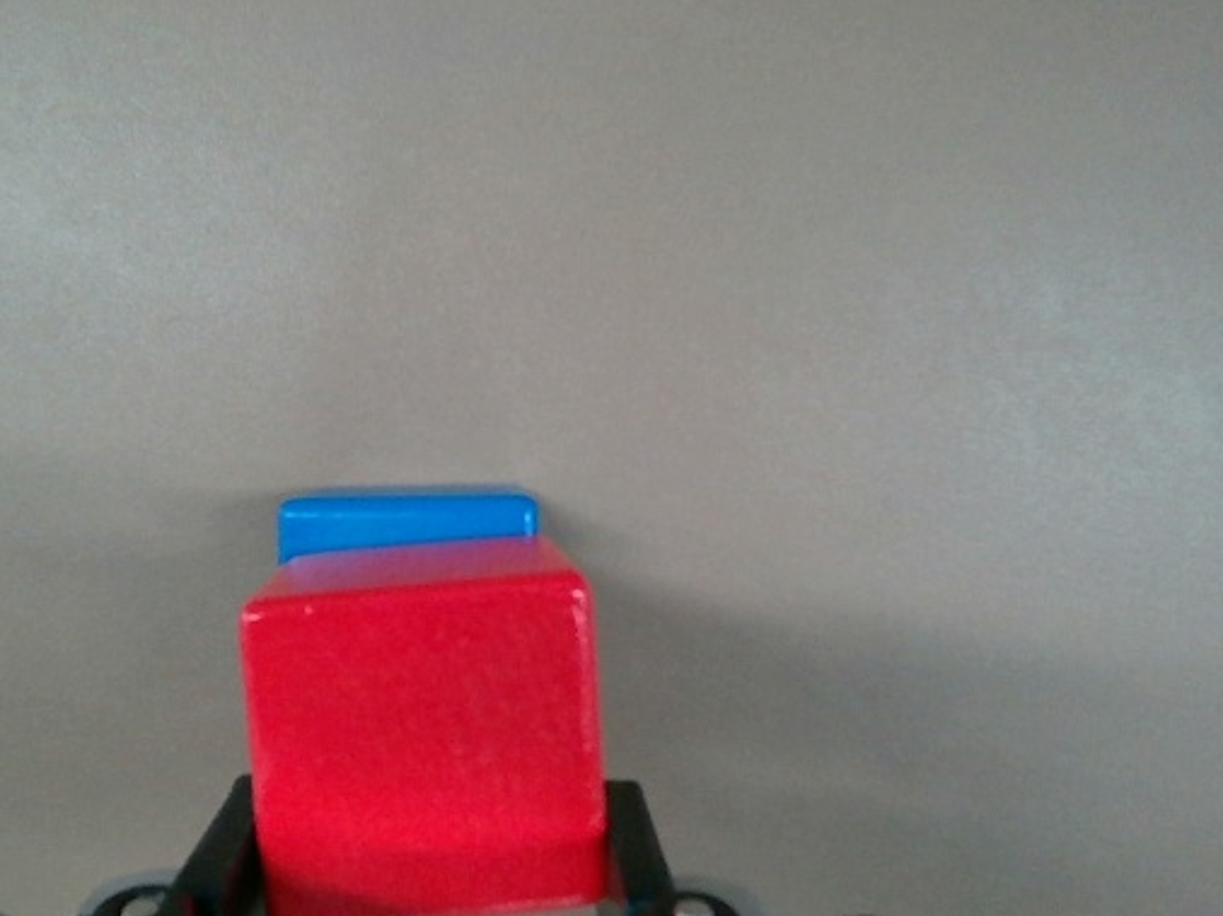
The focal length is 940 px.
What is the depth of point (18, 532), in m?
0.22
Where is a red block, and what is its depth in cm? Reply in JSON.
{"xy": [424, 745], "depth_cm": 13.2}
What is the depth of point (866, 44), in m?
0.22
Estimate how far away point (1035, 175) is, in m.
0.22
